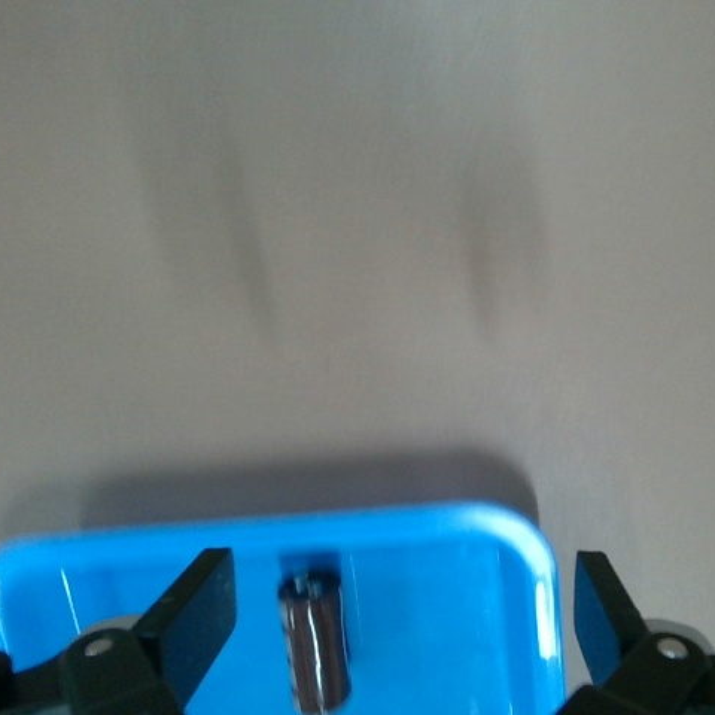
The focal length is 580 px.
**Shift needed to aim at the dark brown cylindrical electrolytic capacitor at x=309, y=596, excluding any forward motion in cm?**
Left 4.9 cm, then down 5.0 cm.

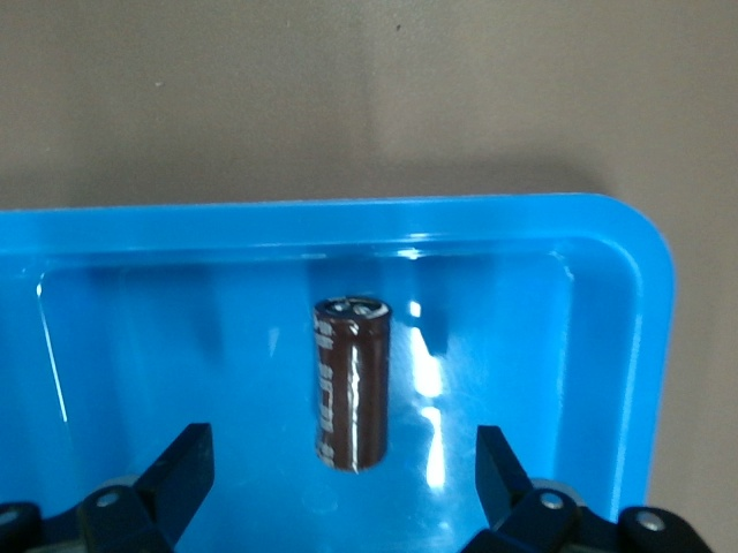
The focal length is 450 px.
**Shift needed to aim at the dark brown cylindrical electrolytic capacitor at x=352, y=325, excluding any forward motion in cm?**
Right 0.3 cm, then up 4.7 cm.

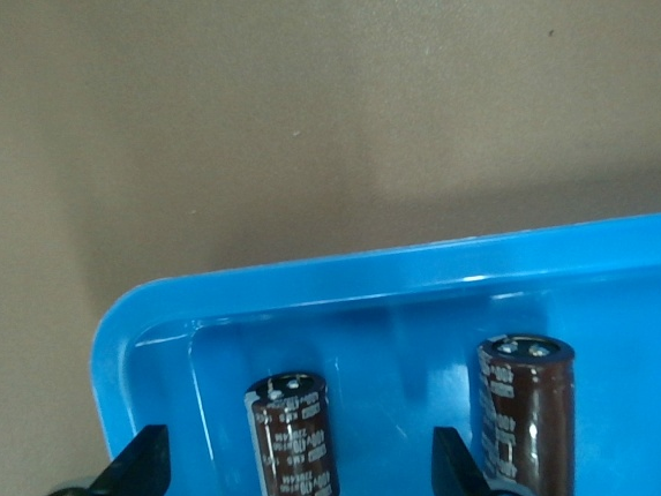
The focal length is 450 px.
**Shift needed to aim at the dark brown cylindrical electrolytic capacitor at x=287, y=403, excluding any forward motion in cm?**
Left 0.4 cm, then up 2.2 cm.

